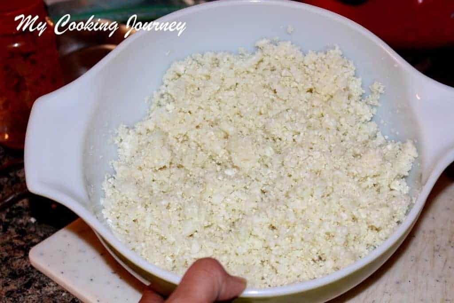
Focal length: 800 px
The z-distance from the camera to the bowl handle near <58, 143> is 516 mm.
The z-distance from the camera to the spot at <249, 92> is 590 mm.
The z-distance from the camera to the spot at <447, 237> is 571 mm.
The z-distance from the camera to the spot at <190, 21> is 593 mm.
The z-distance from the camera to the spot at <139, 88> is 596 mm.
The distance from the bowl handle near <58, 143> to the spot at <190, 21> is 144 mm.
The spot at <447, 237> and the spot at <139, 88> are 248 mm apart.
